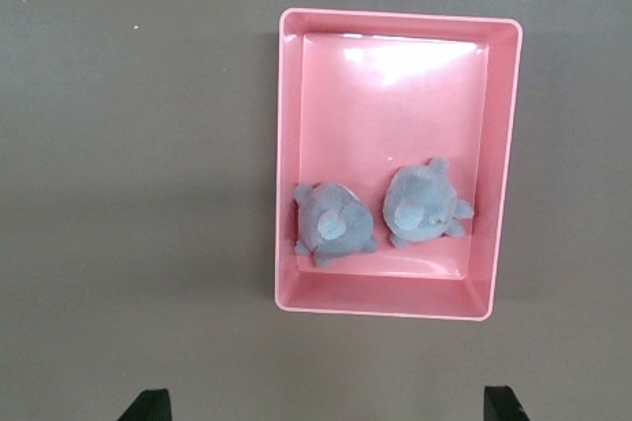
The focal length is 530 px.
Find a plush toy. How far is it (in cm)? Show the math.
Location: (424, 208)
Edges: (383, 215), (456, 195)
Size in the image = sqrt((456 - 383)^2 + (215 - 195)^2) = 76 px
Physical size: about 8.6 cm
Depth = focal length * physical size / size in the image = 530 * 8.6 / 76 = 60.0 cm
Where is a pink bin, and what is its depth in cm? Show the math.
Location: (382, 92)
Edges: (386, 314), (401, 14)
Size in the image = sqrt((401 - 386)^2 + (314 - 14)^2) = 300 px
Physical size: about 32.4 cm
Depth = focal length * physical size / size in the image = 530 * 32.4 / 300 = 57.2 cm
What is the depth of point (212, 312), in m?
0.70
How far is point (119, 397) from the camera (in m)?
0.73
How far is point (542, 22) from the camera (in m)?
0.61
